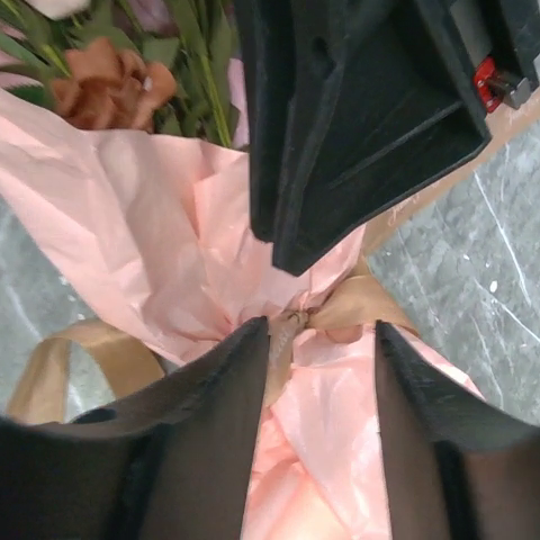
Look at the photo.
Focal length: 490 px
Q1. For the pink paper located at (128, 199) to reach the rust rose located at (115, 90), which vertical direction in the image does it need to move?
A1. up

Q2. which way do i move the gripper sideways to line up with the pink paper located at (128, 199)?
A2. left

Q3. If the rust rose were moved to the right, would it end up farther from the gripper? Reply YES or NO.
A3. NO

